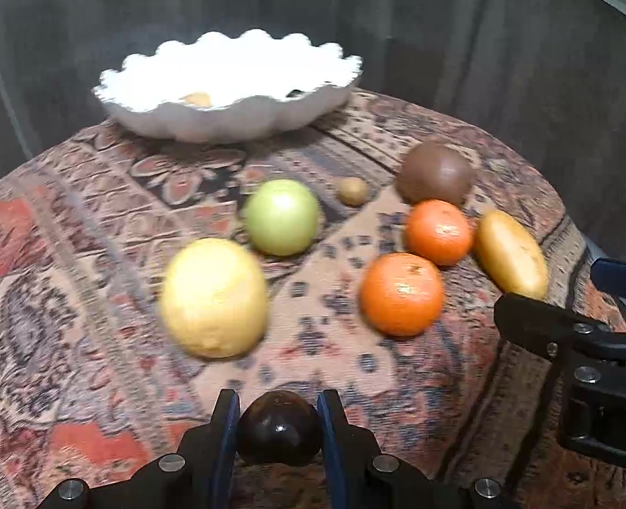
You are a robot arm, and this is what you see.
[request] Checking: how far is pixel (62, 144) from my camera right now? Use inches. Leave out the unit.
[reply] 12.6
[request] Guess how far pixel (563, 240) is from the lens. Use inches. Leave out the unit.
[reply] 10.7
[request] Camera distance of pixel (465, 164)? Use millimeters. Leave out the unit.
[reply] 243
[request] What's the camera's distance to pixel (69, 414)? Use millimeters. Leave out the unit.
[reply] 130
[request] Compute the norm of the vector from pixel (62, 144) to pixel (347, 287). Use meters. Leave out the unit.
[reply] 0.374
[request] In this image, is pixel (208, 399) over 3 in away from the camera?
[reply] Yes.
